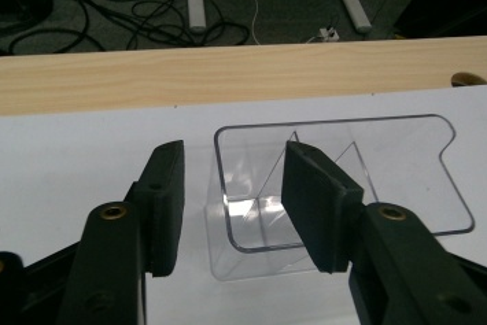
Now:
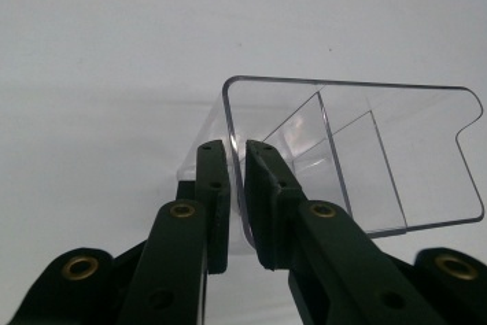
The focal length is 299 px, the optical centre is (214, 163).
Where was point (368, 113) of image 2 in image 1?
moved
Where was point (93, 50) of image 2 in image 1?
[202, 235]
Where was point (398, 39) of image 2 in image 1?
out of view
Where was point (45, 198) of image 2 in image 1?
out of view
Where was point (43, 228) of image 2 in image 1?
out of view
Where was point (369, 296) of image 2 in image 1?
on the gripper
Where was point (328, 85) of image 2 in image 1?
moved
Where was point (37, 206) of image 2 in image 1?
out of view
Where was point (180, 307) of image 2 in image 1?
on the gripper
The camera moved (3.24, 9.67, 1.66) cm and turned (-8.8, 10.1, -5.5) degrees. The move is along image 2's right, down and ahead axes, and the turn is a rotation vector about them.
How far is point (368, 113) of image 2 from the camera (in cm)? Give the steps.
Same point in image 1: it moved, so can't triangulate
Depth ~ 14.5 cm
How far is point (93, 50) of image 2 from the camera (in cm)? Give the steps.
Same point in image 1: (202, 235)
Lens distortion: small
With the camera's turn undone = (202, 235) rotated by (8.8, -10.1, 5.5) degrees = (144, 185)
Shift in y = 185 - 50 = 135 px
Pixels from centre = 185 - 163 = 22 px
Depth = (focal length * move down - pixels from centre * move ahead) / shift = (299 * 9.67 - 22 * 1.66) / 135 = (2891.33 - 36.52) / 135 = 2854.81 / 135 = 21.1 cm
